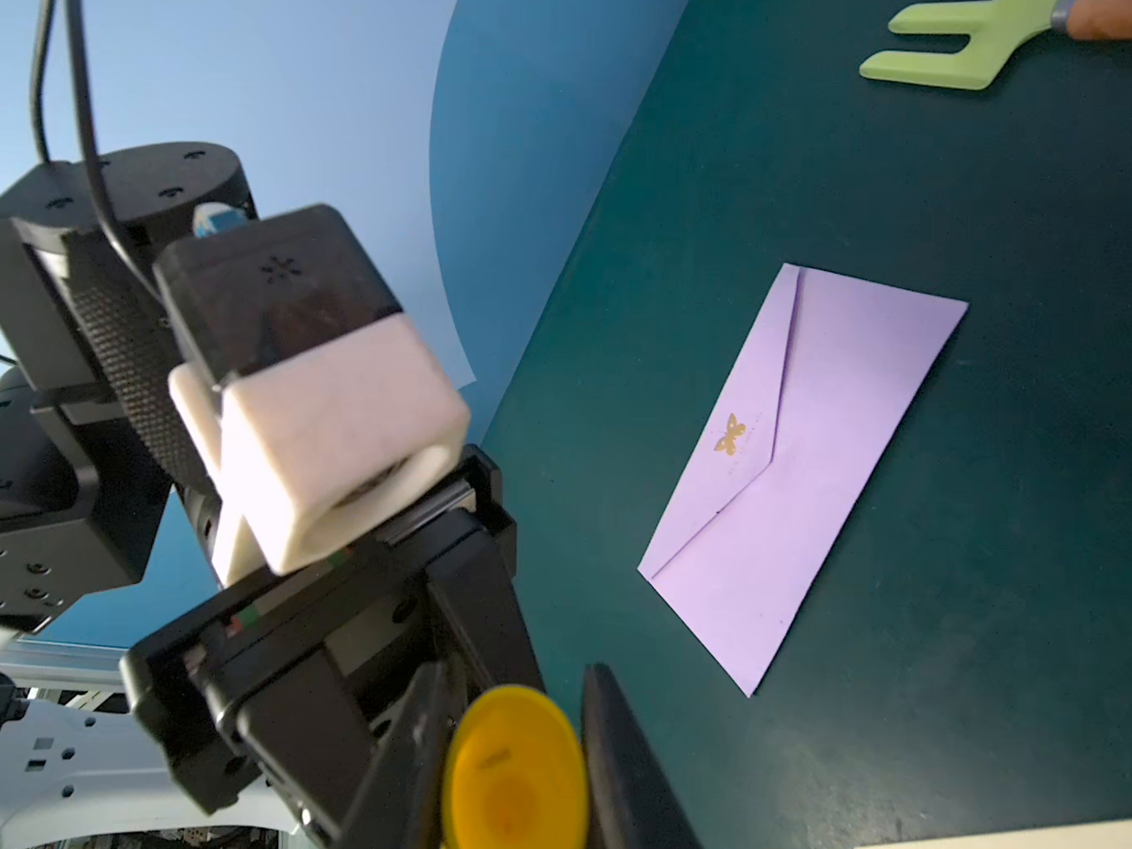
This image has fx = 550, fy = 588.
Is the lilac envelope's width bigger than 26 centimetres? Answer in JSON. Answer: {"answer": false}
What distance is the lilac envelope from the camera at? [centimeters] Answer in JSON. Answer: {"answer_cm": 31.7}
